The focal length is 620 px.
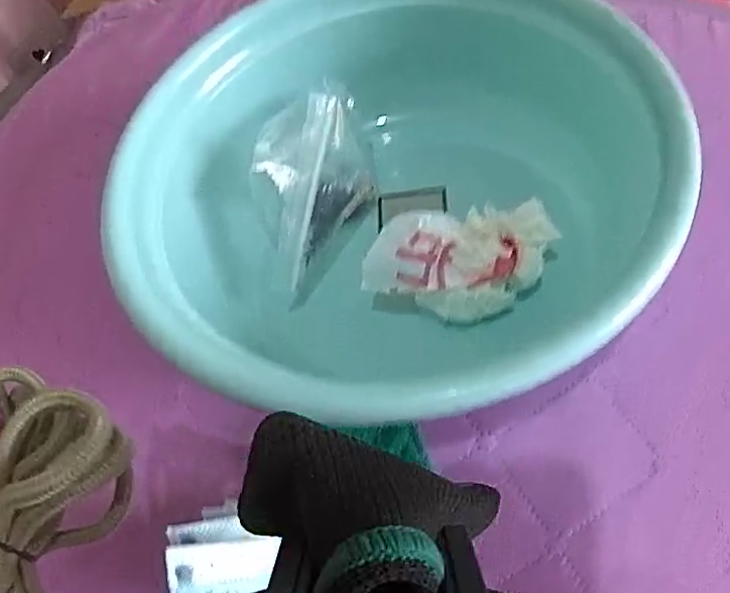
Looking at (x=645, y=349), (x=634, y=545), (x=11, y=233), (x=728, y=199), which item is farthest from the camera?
(x=11, y=233)

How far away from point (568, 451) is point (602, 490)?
2.5cm

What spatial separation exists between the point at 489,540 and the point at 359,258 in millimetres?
164

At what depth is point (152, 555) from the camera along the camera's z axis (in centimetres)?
28.6

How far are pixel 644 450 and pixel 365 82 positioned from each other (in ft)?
0.860

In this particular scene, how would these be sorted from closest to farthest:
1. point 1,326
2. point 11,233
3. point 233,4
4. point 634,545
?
1. point 634,545
2. point 1,326
3. point 11,233
4. point 233,4

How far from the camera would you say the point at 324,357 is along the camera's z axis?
1.025 ft

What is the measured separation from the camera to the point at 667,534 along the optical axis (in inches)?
9.28

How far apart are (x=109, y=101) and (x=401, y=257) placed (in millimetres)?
328

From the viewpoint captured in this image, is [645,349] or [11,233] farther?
[11,233]

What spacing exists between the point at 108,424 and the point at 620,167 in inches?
9.80

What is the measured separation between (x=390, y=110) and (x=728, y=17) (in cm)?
28.5

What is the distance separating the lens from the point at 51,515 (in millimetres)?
144

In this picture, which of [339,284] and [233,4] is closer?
[339,284]

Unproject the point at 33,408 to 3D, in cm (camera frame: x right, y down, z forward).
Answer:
(-9.4, 2.9, 15.7)

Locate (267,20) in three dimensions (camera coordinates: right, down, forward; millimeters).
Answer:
(-56, -162, 334)

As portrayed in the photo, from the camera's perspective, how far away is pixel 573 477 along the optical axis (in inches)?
10.28

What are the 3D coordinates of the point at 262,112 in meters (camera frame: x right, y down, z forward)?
(-0.060, -0.110, 0.356)

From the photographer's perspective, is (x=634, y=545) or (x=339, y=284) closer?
(x=634, y=545)

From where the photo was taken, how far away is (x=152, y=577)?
280 millimetres

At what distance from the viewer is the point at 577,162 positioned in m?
0.324

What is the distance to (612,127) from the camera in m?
0.285

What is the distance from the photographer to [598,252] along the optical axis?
297 millimetres
